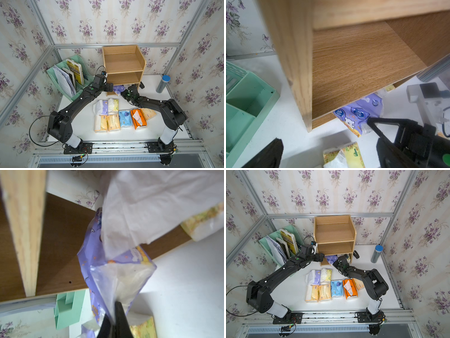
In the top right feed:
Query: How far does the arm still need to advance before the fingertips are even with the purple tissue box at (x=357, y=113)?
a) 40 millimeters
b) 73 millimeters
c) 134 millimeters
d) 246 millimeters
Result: c
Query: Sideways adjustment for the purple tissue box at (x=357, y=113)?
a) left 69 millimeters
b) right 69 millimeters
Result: b
